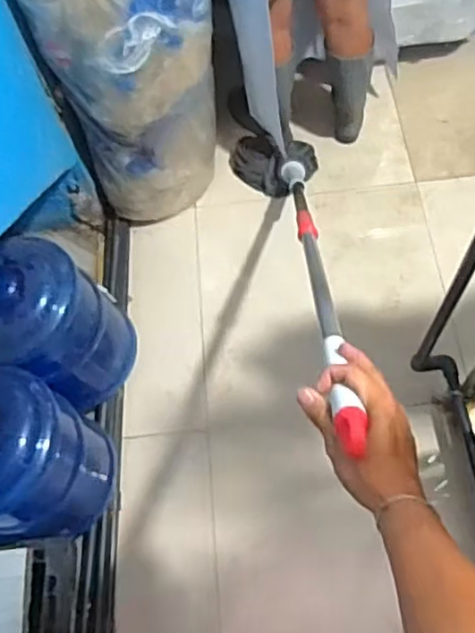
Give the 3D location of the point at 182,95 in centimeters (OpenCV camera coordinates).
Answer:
(-11.2, -45.9, 131.8)

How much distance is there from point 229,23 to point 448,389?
0.924 meters

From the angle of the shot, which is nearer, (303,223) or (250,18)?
(303,223)

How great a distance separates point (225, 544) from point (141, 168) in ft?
2.668

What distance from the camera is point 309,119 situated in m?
1.814

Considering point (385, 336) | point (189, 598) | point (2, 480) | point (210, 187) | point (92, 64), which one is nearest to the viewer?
point (2, 480)

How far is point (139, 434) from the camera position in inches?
57.30

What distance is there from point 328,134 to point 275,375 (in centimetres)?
73.7

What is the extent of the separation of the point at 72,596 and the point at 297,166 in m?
1.060

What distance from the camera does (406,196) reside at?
5.298ft

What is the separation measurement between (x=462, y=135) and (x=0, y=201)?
1272mm

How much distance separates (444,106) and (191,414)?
1071 millimetres

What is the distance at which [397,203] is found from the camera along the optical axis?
63.88 inches

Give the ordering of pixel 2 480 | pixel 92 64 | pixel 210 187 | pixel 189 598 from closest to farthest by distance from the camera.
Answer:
1. pixel 2 480
2. pixel 92 64
3. pixel 189 598
4. pixel 210 187

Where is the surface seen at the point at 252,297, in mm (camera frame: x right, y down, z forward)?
(37, -48, 1538)

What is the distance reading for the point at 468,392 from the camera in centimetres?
131.0

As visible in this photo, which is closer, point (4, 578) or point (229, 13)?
point (229, 13)

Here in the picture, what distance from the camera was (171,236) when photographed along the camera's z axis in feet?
5.537

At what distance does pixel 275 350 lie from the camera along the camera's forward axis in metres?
1.521

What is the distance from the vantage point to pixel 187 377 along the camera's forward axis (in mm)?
1488

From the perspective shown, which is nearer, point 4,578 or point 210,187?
point 4,578

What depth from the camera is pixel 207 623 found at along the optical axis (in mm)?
1295

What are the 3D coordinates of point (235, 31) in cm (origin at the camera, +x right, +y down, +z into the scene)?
(-0.4, -63.4, 139.8)
